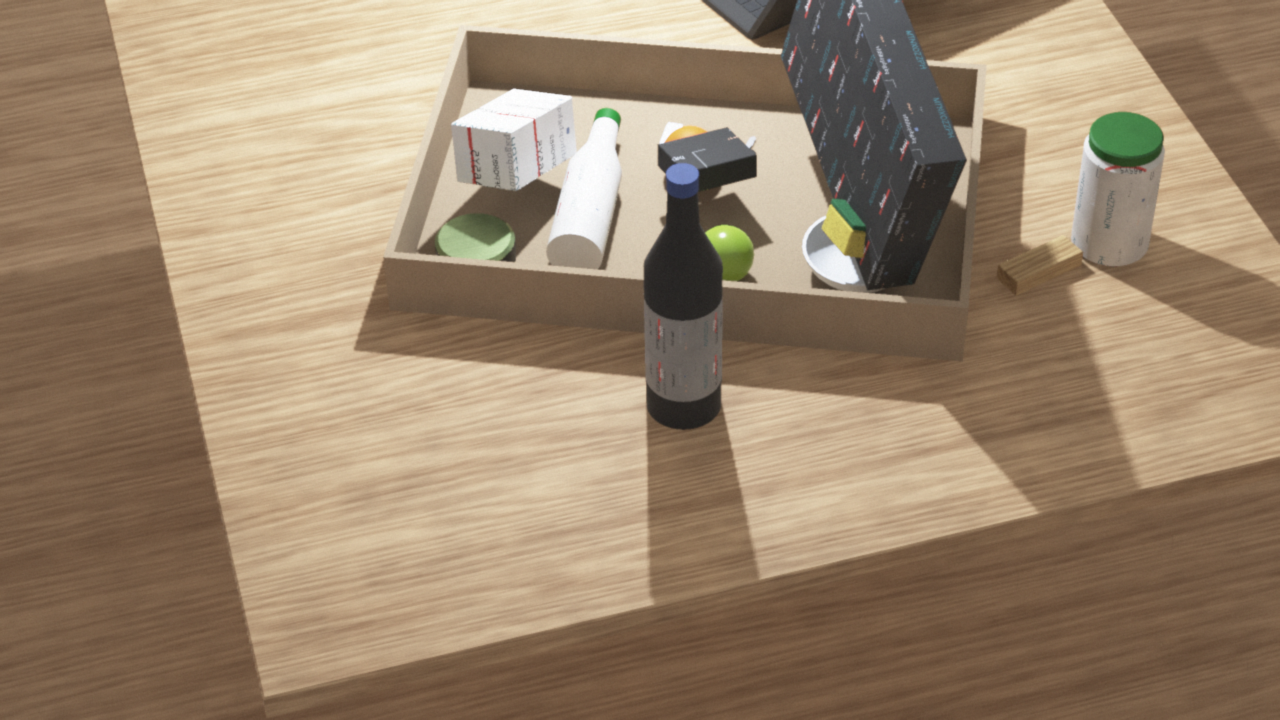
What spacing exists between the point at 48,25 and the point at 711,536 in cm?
227.0

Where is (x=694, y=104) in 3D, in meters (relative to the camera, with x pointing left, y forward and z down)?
(-0.063, 2.799, -0.293)

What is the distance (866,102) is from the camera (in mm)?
2452

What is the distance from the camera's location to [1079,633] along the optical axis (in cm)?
319.7

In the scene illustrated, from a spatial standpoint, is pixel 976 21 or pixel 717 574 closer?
pixel 717 574

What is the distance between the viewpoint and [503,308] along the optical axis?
2539 mm

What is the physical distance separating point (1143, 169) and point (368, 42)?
0.946 metres

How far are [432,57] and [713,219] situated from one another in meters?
0.441

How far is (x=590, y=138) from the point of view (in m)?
2.693

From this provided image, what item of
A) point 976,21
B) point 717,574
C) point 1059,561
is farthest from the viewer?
point 1059,561

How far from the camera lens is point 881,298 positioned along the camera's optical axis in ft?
8.058

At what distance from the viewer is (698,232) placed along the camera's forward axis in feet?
7.514

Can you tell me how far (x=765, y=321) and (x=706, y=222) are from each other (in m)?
0.198

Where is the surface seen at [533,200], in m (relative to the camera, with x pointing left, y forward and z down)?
(0.117, 2.683, -0.175)

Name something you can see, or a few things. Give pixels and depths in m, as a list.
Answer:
- bottle [683,312]: 2.321 m

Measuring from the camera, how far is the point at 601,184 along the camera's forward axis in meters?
2.615

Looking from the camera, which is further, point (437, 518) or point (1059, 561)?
point (1059, 561)

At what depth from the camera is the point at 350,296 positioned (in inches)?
101.64
